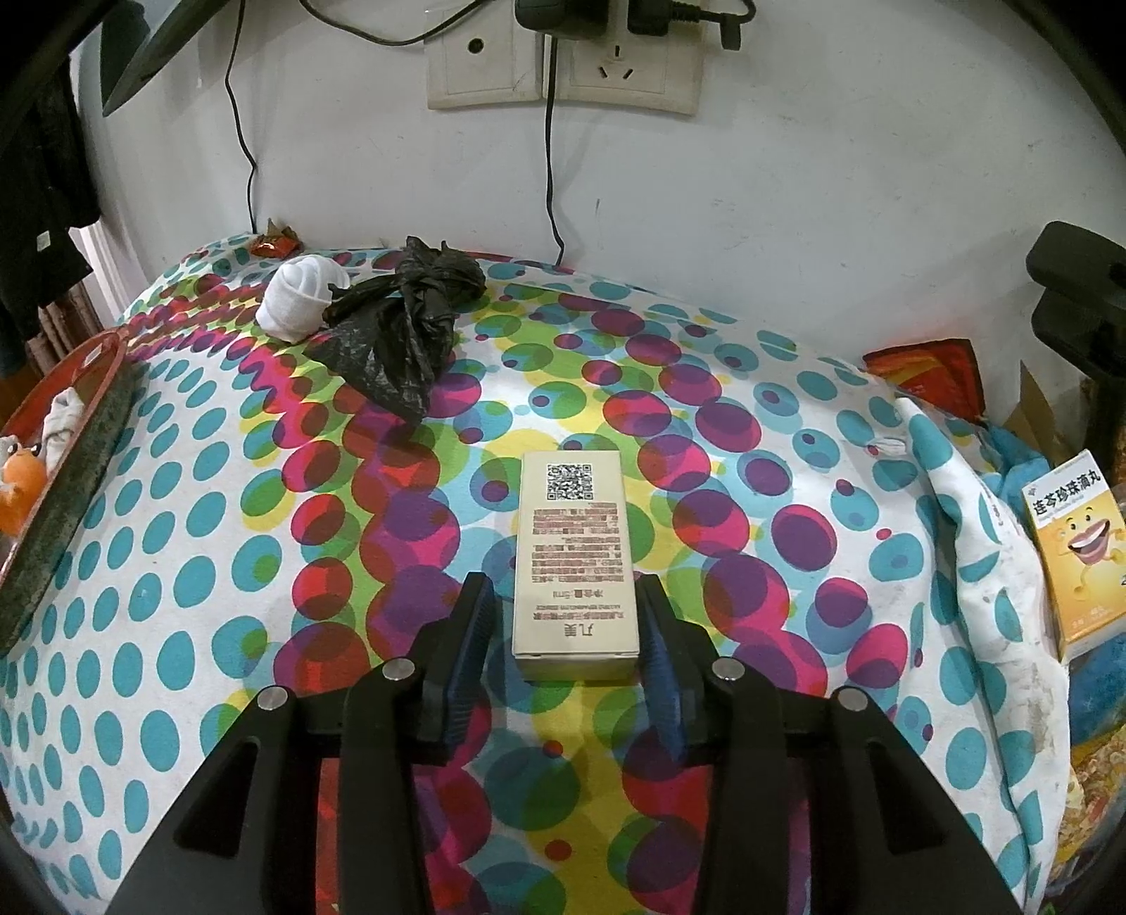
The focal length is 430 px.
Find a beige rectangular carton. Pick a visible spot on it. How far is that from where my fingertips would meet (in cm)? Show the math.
Where the fingertips would meet: pixel (566, 597), depth ≈ 12.9 cm
Beige rectangular carton: pixel (576, 604), depth ≈ 9.8 cm
Forward = object depth − fingertip depth = 9.8 − 12.9 = -3.1 cm
Right of the fingertips ≈ 0.2 cm
Down from the fingertips ≈ -0.7 cm
Total distance = √(forward² + right² + down²) = √((-3.1)² + 0.2² + (-0.7)²) = 3.2 cm
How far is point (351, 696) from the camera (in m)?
0.065
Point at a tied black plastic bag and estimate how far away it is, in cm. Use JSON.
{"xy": [388, 344], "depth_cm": 15.7}
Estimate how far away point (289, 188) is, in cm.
28.2
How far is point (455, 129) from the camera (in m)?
0.207
